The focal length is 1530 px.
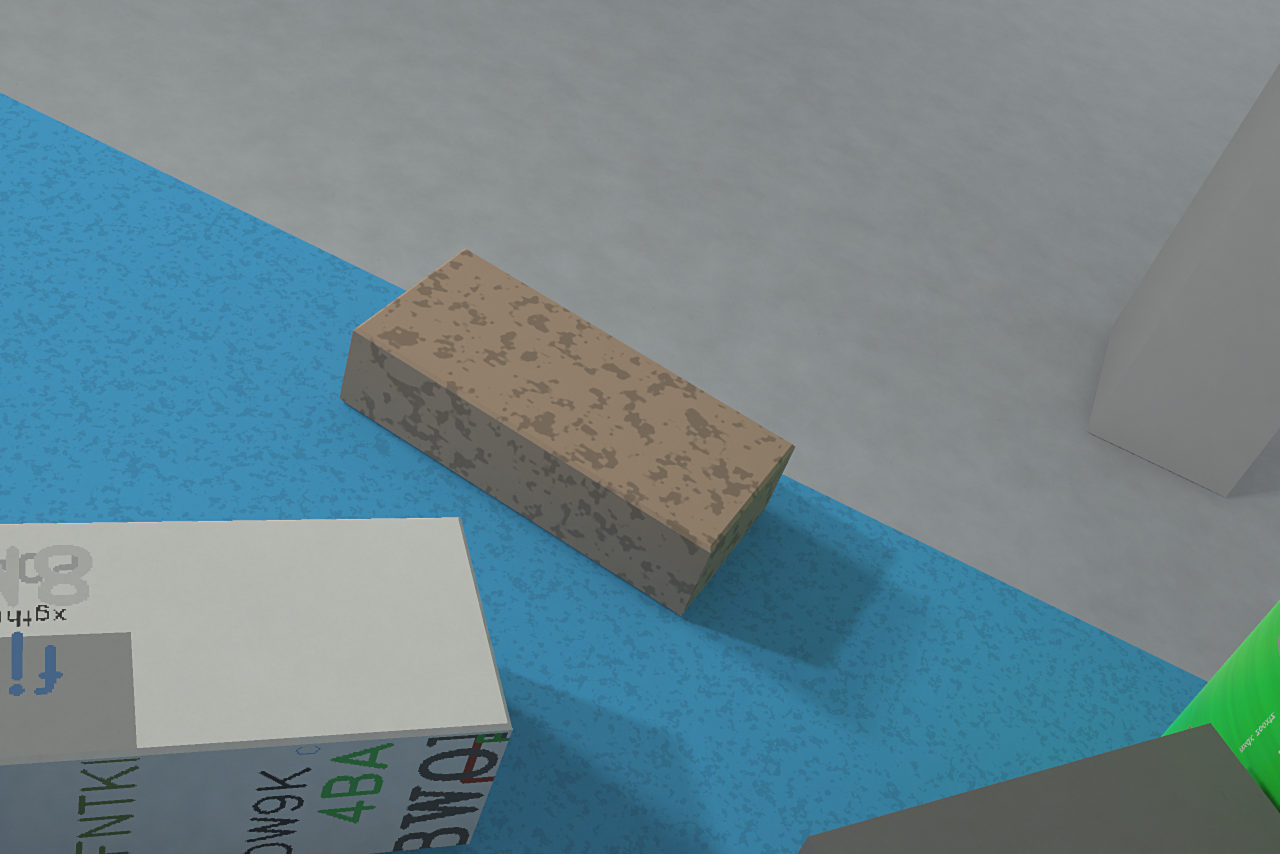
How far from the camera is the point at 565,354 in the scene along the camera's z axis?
33.3 cm

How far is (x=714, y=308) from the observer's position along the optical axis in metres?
1.854

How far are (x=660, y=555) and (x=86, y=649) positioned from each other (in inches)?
4.67

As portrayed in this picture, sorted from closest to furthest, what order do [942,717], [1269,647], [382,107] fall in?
[1269,647] < [942,717] < [382,107]

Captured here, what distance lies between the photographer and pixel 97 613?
23.5 cm

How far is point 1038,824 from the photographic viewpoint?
0.232 m

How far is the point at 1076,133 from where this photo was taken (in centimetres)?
246.1

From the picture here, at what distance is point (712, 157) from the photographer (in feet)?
6.892

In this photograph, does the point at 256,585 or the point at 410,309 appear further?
the point at 410,309

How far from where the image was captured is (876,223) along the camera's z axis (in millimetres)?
2096

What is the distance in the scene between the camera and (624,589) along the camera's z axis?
0.318 metres

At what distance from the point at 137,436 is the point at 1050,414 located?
1.693 m

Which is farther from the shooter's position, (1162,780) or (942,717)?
(942,717)

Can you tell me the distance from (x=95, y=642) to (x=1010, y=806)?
141mm

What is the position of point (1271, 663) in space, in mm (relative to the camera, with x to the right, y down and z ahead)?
(108, 41, 263)

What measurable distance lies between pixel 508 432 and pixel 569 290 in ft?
4.910

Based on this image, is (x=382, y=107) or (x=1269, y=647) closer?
(x=1269, y=647)

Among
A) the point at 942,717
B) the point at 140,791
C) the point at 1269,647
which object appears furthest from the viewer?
the point at 942,717

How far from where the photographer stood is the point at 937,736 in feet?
1.026

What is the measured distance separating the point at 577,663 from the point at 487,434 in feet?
0.169

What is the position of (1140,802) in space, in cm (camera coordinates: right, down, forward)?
(7.9, 5.9, 24.1)

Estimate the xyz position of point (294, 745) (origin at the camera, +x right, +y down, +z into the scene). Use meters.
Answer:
(-0.052, 0.048, 0.229)

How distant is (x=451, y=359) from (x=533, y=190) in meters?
1.632
